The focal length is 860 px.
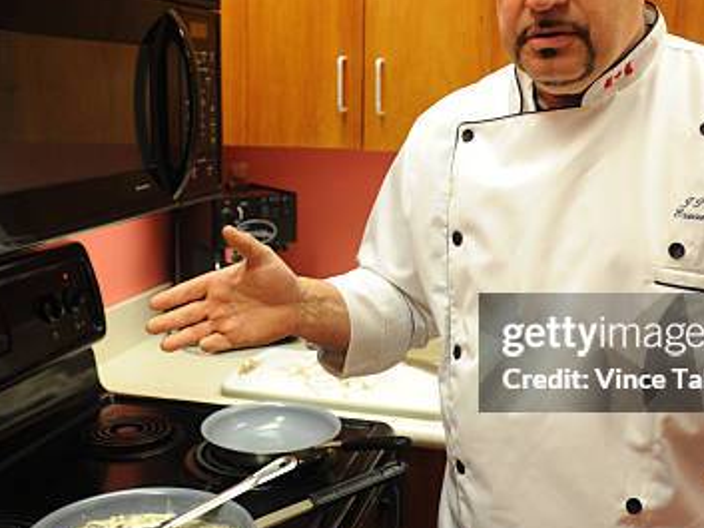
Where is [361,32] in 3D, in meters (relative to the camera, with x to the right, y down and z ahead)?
(0.02, -0.48, 1.73)

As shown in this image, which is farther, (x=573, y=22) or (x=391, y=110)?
(x=391, y=110)

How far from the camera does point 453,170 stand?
1236 mm

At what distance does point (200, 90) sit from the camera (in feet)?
3.95

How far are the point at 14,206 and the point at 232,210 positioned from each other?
1149 millimetres

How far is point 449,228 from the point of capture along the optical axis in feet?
4.05

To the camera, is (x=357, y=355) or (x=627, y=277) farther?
(x=357, y=355)

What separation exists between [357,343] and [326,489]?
0.21 meters

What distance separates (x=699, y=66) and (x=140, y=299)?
141cm

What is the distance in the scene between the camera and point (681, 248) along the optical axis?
1.06 metres

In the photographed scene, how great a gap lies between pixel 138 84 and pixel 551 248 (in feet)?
1.93

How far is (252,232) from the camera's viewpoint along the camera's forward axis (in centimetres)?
208

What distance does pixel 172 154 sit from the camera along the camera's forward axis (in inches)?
46.8

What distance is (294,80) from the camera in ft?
5.91

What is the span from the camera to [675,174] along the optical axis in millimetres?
1072

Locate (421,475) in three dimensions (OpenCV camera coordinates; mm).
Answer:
(127, 382, 1576)

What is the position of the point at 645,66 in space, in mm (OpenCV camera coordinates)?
(388, -261, 1110)

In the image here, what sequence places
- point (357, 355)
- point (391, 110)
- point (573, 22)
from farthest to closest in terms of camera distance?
point (391, 110), point (357, 355), point (573, 22)

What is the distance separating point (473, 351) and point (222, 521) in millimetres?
401

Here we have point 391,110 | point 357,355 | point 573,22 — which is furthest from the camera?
point 391,110

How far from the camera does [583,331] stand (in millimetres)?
1109

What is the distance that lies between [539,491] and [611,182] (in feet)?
1.35

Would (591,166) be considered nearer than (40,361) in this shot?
Yes
